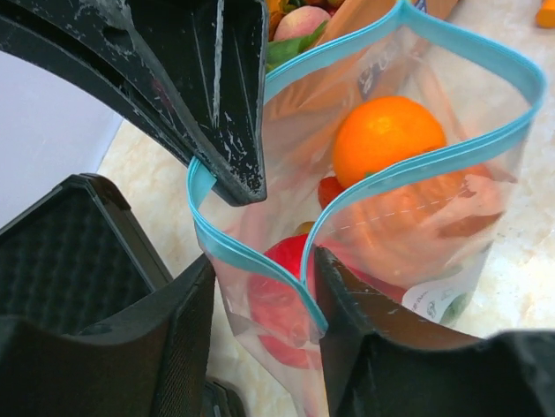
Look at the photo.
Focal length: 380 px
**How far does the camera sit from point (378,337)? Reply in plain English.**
Around 2.7 inches.

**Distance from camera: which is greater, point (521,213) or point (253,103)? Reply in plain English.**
Point (521,213), I'd say.

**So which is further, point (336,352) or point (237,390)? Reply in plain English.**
Point (237,390) is more distant.

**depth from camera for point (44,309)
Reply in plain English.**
14.9 inches.

